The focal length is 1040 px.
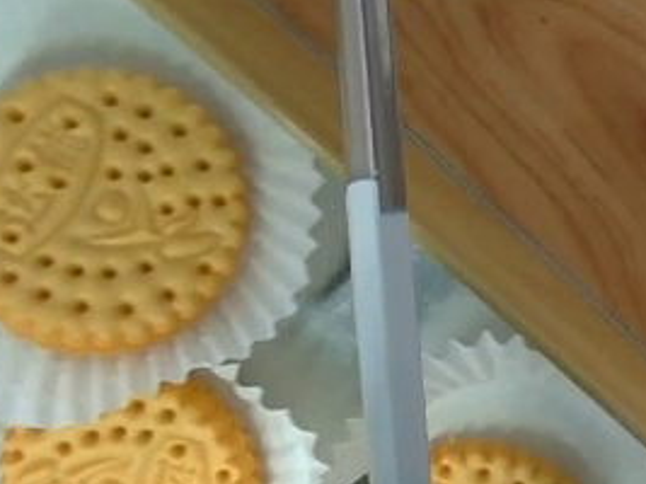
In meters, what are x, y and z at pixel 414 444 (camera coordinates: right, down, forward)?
(0.011, 0.023, 0.121)

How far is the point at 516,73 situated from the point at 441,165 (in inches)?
0.87

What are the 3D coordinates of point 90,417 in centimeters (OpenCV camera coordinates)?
(-3.8, 3.1, 19.1)

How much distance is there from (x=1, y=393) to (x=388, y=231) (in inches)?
3.86

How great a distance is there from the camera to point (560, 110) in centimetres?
19.4

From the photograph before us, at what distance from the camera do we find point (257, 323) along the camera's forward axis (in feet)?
0.63

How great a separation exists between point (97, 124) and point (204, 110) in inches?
0.69

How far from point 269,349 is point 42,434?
0.05 meters

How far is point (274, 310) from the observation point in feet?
0.63

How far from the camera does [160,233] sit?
0.19m

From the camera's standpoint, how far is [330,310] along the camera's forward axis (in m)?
0.20

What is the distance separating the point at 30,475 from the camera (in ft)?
0.70

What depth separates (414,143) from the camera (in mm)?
201

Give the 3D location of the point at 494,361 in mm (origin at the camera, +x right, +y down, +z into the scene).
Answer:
(32, 22, 193)

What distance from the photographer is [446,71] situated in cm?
19.8

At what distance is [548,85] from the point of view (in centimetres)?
19.4

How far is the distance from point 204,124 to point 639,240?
0.268 feet
